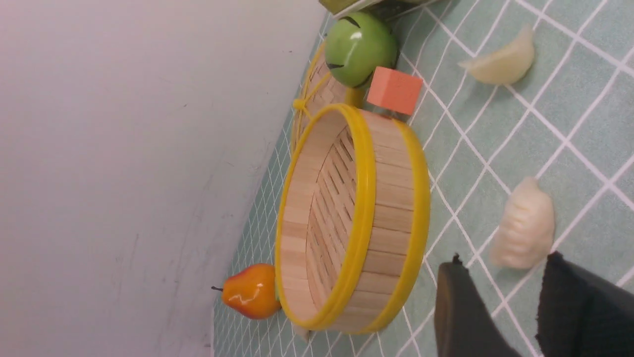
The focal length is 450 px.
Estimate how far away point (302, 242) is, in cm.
55.5
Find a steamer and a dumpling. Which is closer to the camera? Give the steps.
Steamer: at (391, 218), depth ~ 36.4 cm
Dumpling: at (524, 225), depth ~ 25.7 cm
Compare the depths: 25.7 < 36.4
Closer: dumpling
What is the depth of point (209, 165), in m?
0.906
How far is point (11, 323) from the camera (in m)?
1.047
